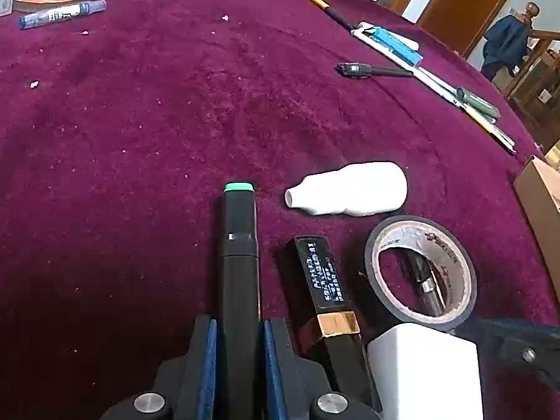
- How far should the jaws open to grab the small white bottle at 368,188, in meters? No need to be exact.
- 0.02 m.
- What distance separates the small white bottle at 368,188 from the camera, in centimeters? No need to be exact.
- 18 cm.
